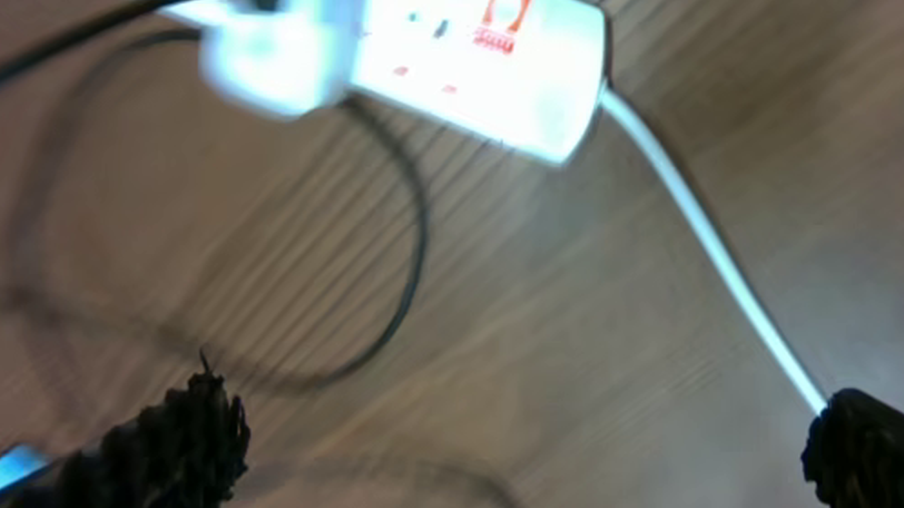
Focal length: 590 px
tcp to the white plug near (278, 51) along the approach axis, how far
In millimetres, please. A rough figure will do. Use a full sentence.
In the gripper's forward direction, the gap from the tips to the white plug near (278, 51) measures 150 millimetres.
What's the sideways correction so the jaws line up with the white plug near (278, 51)? In millimetres, please. A rough figure will do. Use a full sentence.
Measured sideways from the fingers, the position of the white plug near (278, 51) is 99 millimetres to the left.
